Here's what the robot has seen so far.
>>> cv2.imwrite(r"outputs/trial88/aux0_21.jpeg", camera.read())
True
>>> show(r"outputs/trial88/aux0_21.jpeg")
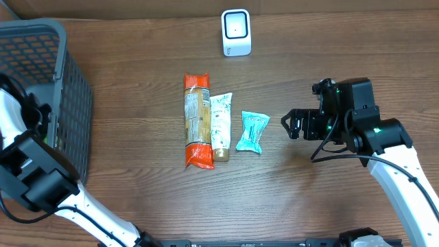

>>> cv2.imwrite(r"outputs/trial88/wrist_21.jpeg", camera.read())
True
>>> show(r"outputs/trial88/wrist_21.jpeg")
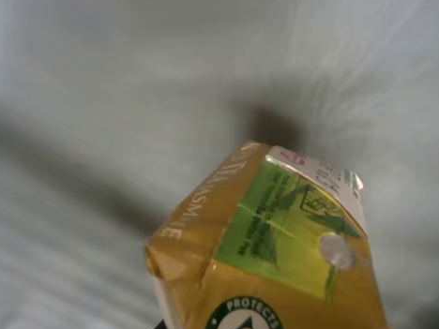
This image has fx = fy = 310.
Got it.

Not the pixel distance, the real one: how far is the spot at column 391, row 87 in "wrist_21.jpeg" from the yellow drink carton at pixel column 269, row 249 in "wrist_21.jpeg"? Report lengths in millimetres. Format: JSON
{"result_mm": 110}
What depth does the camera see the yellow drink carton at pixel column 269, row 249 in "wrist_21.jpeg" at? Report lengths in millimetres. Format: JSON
{"result_mm": 62}
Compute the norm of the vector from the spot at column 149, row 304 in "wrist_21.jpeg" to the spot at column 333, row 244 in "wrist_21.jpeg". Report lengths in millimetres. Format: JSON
{"result_mm": 172}
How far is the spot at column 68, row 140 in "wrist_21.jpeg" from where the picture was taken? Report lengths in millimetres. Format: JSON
{"result_mm": 170}
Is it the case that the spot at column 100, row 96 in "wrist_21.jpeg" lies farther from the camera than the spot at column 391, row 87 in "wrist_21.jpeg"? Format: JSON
{"result": true}
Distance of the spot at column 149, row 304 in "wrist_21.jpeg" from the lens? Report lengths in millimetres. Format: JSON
{"result_mm": 205}
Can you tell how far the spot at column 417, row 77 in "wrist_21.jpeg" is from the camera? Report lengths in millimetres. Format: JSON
{"result_mm": 127}
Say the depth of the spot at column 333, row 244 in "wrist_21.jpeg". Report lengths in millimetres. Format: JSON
{"result_mm": 68}
